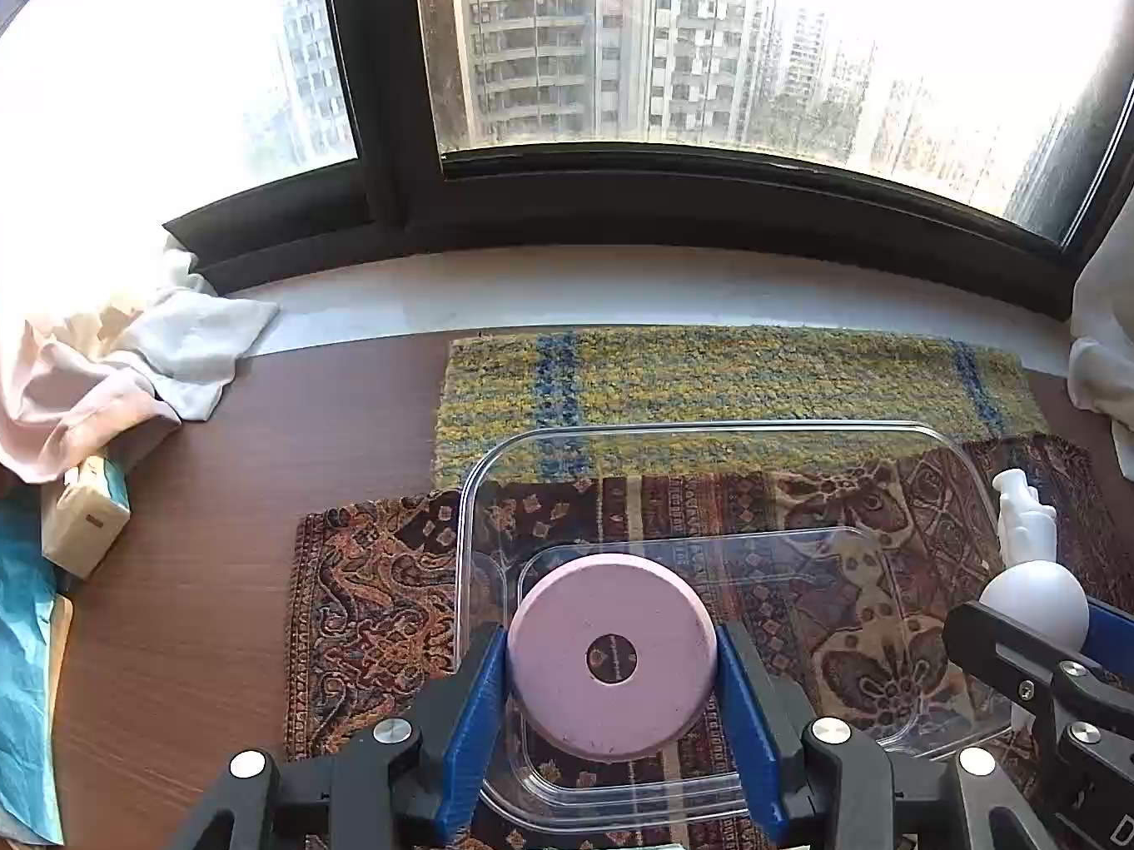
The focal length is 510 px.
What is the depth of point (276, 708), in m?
0.223
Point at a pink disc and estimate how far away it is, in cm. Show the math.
Position in the image: (595, 595)
Edge pixels: (509, 657), (715, 657)
Apparent span = 715 − 509 = 206 px
Actual span ≈ 4.3 cm
Depth = focal length × actual span ÷ apparent span = 510 × 4.3 ÷ 206 = 10.6 cm
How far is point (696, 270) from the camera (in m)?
0.430
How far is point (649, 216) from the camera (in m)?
0.414
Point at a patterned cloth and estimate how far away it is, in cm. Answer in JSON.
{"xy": [373, 573], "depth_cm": 26.8}
